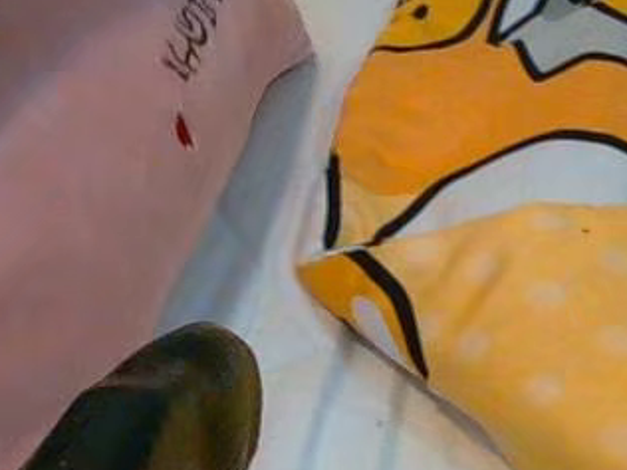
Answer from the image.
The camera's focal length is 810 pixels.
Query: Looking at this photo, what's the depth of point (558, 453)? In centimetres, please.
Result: 20.7 centimeters
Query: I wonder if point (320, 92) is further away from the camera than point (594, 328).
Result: yes
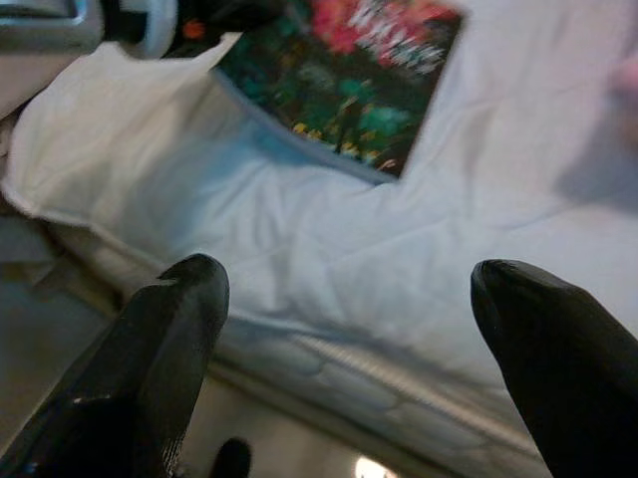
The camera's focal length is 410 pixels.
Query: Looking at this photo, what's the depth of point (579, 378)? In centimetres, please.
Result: 6.5 centimeters
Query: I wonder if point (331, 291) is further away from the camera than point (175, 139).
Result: no
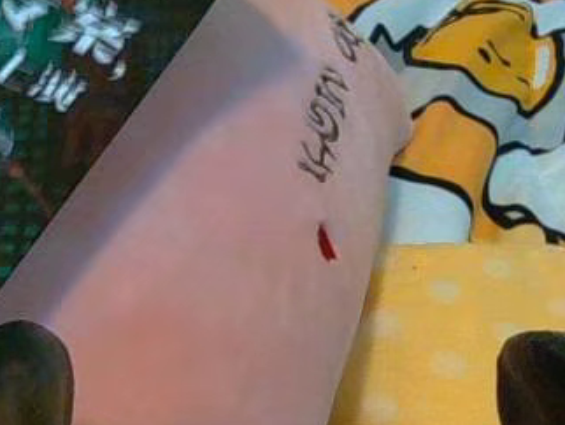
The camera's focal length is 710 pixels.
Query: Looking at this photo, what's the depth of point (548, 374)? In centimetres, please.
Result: 9.4 centimeters
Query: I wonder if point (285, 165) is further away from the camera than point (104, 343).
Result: yes
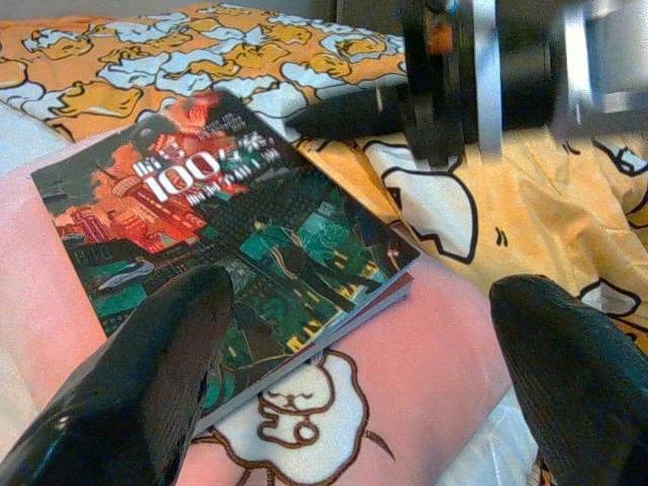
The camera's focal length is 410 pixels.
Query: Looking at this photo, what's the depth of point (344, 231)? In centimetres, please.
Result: 23.6 centimeters
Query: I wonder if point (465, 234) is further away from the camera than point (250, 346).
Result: yes
